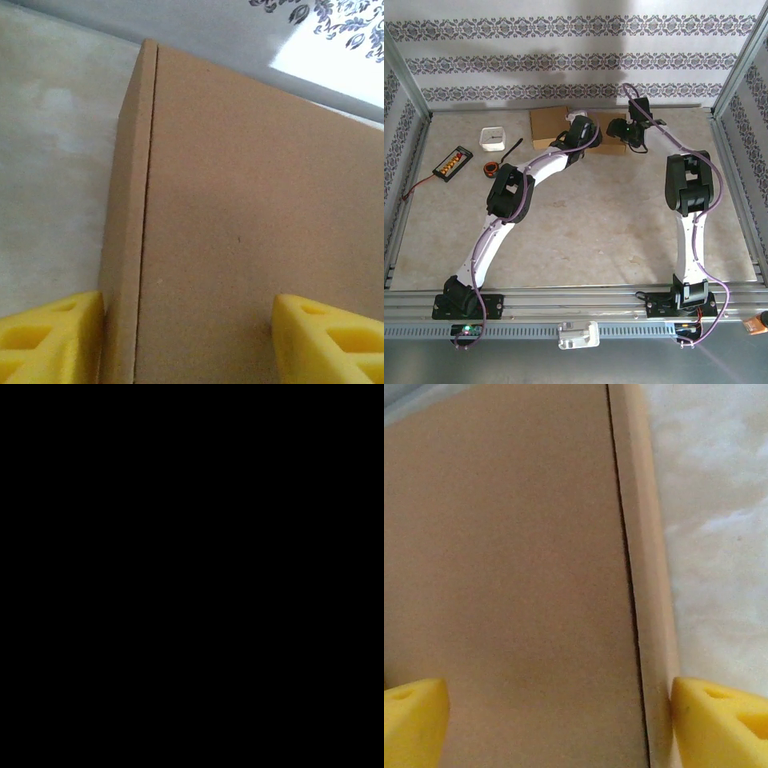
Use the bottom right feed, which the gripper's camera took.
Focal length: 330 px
Query: Is the gripper's aim off the box located at (480, 566) by no more than 49 mm?
a: No
b: Yes
Result: b
Query: please estimate depth for the box located at (480, 566)
a: 73 mm
b: 32 mm
c: 48 mm
d: 111 mm
Result: d
